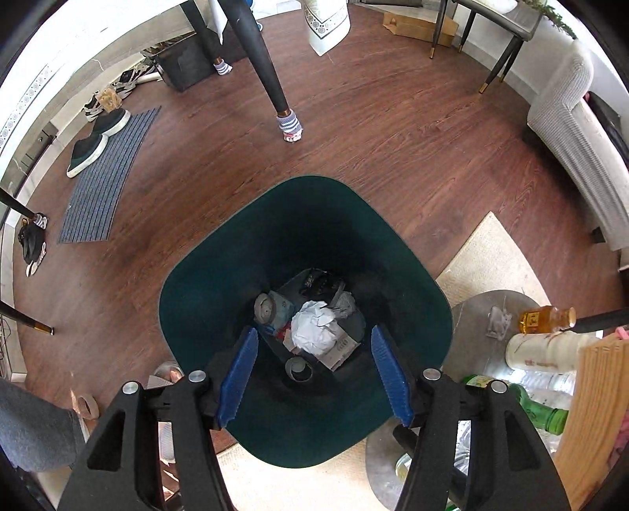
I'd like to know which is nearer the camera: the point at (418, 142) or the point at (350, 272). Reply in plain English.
The point at (350, 272).

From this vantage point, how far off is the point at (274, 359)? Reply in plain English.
Estimated at 0.424 m.

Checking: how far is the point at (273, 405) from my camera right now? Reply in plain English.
The camera is 0.264 m from the point at (273, 405).

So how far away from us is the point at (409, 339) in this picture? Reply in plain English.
I'd estimate 0.246 m.

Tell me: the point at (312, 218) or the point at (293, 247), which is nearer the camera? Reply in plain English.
The point at (312, 218), it seems.

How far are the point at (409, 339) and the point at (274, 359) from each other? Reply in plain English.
Just about 0.269 m.

